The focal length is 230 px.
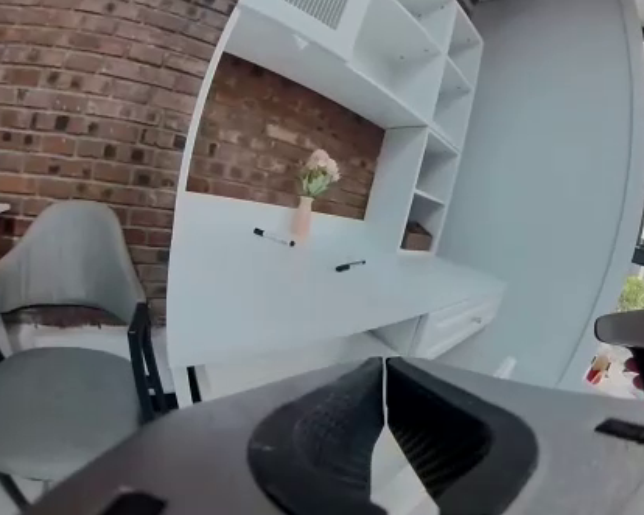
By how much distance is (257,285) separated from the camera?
1.197ft

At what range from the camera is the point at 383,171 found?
92.7 cm

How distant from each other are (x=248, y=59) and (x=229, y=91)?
116mm

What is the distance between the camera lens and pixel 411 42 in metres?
0.66

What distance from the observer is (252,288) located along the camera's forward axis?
0.35m

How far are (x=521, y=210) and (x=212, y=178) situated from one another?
133.2 centimetres

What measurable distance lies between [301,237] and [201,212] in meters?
0.32

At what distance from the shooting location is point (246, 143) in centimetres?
76.2

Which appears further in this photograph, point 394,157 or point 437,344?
point 394,157

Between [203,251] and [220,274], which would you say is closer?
[220,274]

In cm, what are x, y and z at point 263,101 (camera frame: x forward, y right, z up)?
(73.2, -22.3, 52.7)

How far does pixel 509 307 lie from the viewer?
2.992 feet

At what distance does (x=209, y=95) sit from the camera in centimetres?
64.4

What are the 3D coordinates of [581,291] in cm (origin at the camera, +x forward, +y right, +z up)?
(64.9, 112.6, -18.0)

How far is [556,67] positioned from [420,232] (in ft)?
4.14

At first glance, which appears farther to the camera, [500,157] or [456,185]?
[456,185]

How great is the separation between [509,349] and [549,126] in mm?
1184

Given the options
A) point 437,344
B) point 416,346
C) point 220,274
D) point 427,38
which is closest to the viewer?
point 220,274

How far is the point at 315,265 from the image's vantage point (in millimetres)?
523

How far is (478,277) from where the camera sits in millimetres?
737

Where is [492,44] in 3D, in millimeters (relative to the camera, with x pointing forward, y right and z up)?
(900, 1003, 1389)

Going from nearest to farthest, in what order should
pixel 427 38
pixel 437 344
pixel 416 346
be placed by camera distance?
pixel 416 346
pixel 437 344
pixel 427 38

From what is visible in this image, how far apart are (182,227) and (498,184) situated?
1.34 m
